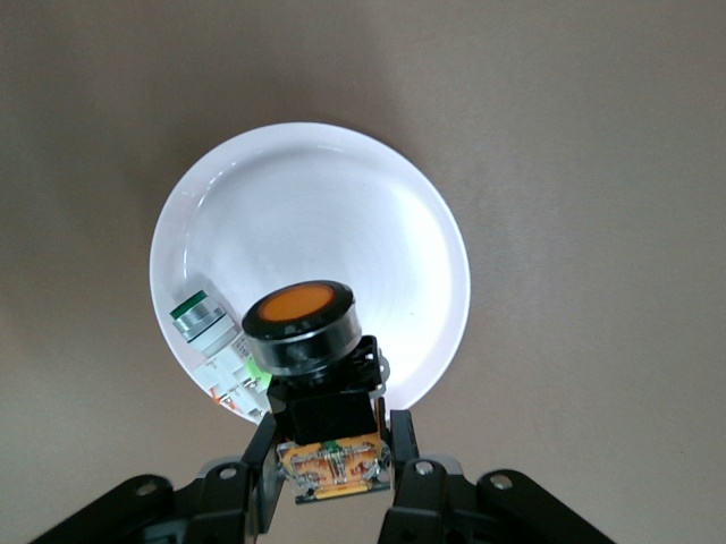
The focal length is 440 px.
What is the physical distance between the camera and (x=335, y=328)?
0.12m

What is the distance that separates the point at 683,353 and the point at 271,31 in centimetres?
29.9

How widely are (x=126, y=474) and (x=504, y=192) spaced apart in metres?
0.32

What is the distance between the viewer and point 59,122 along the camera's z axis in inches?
10.04

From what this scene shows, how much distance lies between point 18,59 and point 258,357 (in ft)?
0.82

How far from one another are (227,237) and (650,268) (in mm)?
246

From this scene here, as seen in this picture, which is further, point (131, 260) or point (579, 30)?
point (131, 260)

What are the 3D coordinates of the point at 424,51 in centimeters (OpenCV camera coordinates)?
(3.1, -11.8, 23.1)

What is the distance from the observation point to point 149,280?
0.28 m

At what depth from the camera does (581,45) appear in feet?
0.73

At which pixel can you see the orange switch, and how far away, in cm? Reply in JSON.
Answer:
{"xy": [304, 330], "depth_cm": 12.2}

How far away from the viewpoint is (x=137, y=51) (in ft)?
0.79

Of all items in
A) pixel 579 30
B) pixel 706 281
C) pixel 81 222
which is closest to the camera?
pixel 579 30

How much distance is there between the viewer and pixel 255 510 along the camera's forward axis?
121 millimetres

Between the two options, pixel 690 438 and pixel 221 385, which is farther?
pixel 690 438

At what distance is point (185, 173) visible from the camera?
25.7 cm

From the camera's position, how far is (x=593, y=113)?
23.1 centimetres

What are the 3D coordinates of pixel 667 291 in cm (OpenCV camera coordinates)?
(17.4, 1.0, 25.0)
